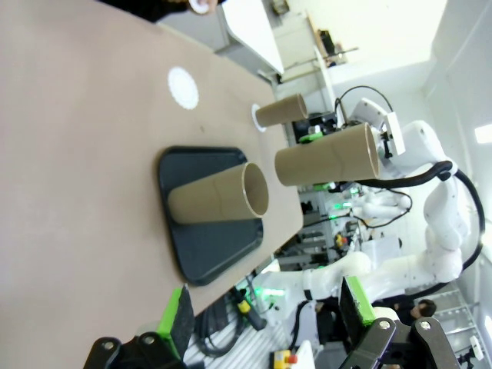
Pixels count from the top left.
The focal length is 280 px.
How much jaw opening does the tan cup seen at column 233, row 194 require (millimetres)? Leave out the unit.
71
Need to know how long the tan cup seen at column 233, row 194 is before moving on. I need it in millimetres. Leave out the unit.
170
